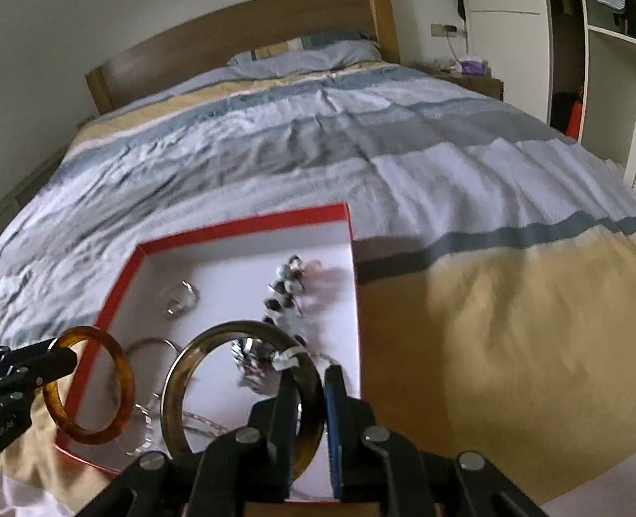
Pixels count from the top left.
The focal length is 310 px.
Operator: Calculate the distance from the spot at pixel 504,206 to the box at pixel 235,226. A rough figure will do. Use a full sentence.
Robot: Between the spot at pixel 504,206 and the box at pixel 235,226, the distance is 24 cm.
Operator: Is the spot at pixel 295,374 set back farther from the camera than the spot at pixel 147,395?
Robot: No.
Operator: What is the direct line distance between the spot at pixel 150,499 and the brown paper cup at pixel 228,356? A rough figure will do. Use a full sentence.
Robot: No brown paper cup in view, so I can't say.
